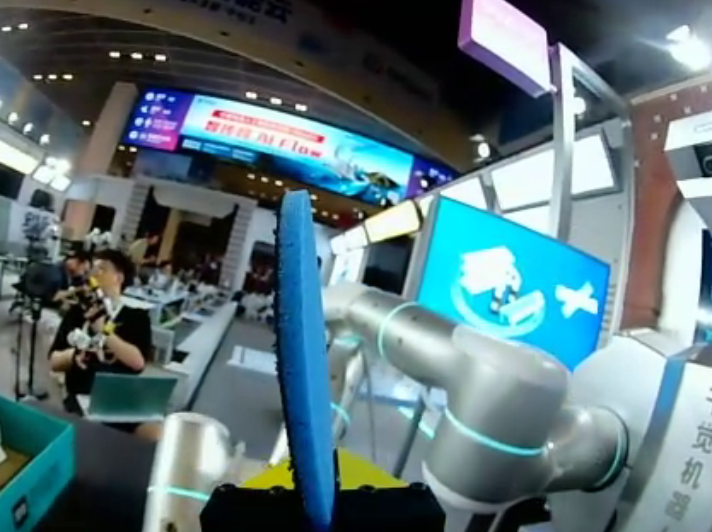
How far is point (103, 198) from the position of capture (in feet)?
19.151

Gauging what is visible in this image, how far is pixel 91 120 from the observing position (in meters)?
5.606

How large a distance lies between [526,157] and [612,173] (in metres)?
0.974

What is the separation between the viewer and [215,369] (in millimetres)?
3830

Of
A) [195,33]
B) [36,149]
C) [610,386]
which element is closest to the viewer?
[610,386]

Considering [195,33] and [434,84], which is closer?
[195,33]

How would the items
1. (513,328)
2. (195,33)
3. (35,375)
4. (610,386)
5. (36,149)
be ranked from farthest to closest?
(36,149) → (195,33) → (35,375) → (513,328) → (610,386)

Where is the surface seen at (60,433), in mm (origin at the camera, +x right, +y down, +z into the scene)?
(-641, 346, 525)

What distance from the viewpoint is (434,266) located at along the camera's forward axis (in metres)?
1.539

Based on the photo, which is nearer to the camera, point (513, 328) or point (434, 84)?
point (513, 328)

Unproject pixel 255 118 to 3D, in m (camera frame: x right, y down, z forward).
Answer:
(-1.876, -2.916, 6.426)

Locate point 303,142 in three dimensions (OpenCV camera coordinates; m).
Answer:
(-0.965, -2.384, 6.586)

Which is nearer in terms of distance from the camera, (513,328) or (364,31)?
(513,328)

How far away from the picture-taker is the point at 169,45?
15.905ft

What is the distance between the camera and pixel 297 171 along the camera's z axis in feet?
21.730

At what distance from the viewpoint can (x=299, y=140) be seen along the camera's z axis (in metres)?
6.576

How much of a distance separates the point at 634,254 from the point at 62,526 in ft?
10.557

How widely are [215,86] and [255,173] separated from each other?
197.1 cm

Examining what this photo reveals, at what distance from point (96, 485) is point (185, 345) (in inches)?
108.23

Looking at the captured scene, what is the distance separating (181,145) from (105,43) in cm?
278.0

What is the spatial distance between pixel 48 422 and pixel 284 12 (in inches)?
239.19

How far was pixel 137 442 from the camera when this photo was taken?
2.634 ft

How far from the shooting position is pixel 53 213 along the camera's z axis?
490.8 centimetres
